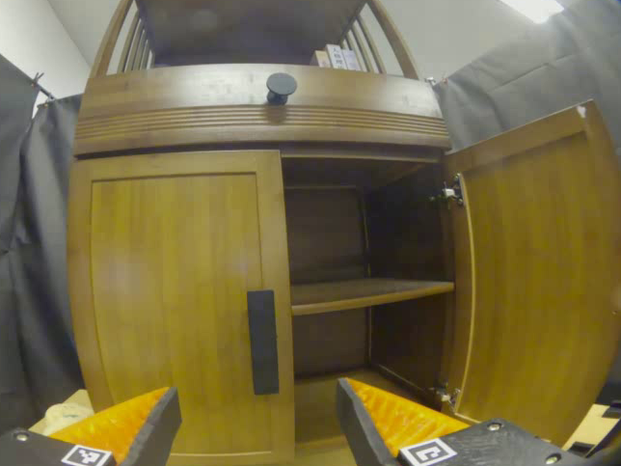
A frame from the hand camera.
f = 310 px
What's the z-distance of the dark vertical handle at <262, 342> from the camera?
Answer: Close to 26.3 cm.
Straight-line distance, the surface at <107, 341> to the dark vertical handle at <262, 342>?
Answer: Roughly 14.7 cm in a straight line.
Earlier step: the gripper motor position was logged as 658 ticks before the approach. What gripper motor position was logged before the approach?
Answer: The logged gripper motor position was 658 ticks.
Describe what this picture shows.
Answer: A wooden cabinet with its left door closed and its right door open onto empty shelves stands in front of a gripper with orange fingertips, with grey curtains on both sides.
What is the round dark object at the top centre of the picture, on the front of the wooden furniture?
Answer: It is a drawer knob.
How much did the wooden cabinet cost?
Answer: The photo can't tell that.
